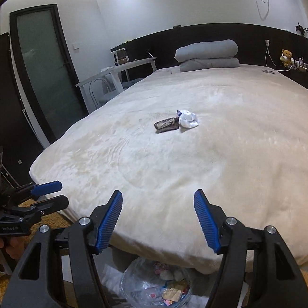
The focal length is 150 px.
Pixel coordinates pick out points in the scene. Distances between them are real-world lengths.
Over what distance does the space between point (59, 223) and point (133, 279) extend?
0.354m

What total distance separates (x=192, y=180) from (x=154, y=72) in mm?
1715

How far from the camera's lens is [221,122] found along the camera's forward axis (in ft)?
1.107

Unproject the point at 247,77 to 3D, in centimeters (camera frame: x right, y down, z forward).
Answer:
(60.4, -50.0, 70.8)

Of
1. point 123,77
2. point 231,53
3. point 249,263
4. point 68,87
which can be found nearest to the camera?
point 249,263

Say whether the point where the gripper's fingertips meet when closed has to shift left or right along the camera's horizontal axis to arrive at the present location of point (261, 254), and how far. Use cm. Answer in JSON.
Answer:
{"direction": "right", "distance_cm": 5.7}

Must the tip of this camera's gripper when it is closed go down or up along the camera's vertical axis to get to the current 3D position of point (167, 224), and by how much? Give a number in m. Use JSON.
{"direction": "down", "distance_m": 0.066}

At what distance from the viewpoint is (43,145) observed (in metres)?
1.056

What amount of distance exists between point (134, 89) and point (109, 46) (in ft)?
5.285

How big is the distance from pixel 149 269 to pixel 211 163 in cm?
51.1

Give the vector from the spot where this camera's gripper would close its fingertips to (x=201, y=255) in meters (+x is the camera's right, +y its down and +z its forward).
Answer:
(0.064, 0.104, 0.034)

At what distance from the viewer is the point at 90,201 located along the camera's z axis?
275mm

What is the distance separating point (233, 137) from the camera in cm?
29.2

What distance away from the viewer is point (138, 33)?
5.208 ft

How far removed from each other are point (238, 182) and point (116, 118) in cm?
46.1

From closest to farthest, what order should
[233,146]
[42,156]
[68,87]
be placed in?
[233,146]
[42,156]
[68,87]

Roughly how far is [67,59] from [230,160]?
6.257 feet

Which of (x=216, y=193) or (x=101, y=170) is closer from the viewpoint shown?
(x=216, y=193)

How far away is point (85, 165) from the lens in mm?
370

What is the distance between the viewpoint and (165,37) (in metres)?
1.488

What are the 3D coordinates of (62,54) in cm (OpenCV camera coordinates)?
(-108.2, -117.6, 114.8)

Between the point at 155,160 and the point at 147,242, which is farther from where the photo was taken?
the point at 155,160

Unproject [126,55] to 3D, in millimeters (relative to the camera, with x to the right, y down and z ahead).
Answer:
(-359, -1267, 1533)

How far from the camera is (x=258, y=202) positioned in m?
0.170

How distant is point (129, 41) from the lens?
170.1 centimetres

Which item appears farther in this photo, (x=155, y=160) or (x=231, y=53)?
(x=231, y=53)

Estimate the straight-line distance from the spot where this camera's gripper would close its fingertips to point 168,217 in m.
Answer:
0.100
